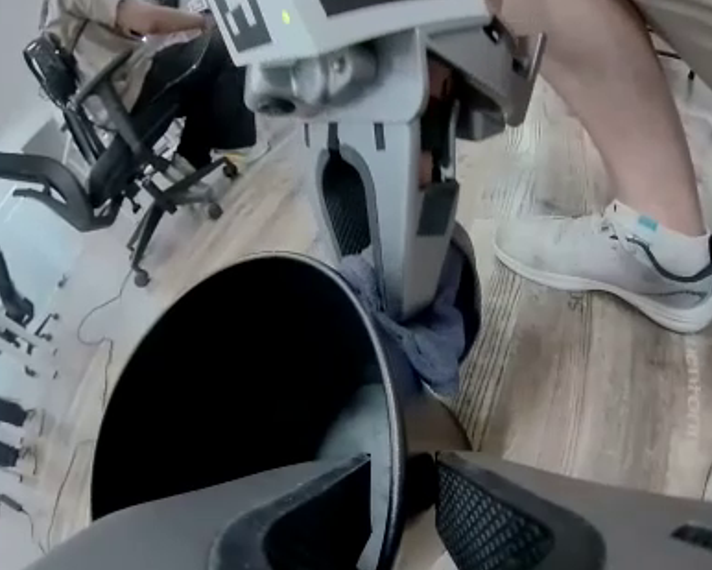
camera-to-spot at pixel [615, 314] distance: 25.7 cm
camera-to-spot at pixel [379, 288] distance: 14.3 cm
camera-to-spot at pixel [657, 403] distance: 17.8 cm
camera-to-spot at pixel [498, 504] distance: 5.7 cm
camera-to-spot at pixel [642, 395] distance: 19.1 cm
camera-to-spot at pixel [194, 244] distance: 97.1 cm
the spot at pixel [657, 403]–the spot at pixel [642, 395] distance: 2.0 cm
